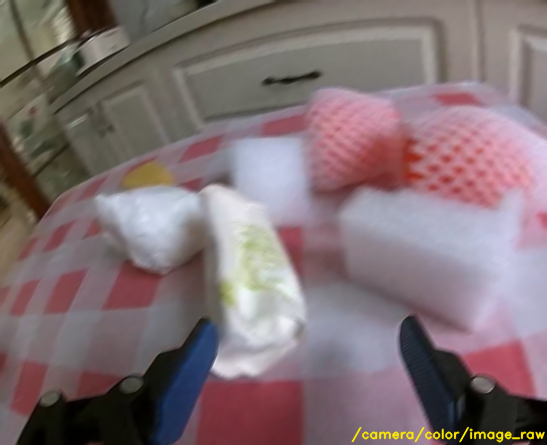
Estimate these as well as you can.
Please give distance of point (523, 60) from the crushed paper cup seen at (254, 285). 574 mm
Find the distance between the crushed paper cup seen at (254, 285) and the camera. 137 mm
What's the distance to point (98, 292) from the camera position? 246 mm
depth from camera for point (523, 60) 344 mm
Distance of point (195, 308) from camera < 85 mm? no
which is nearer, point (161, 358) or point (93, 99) point (161, 358)
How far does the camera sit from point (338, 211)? 225 mm
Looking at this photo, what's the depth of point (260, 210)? 169 mm
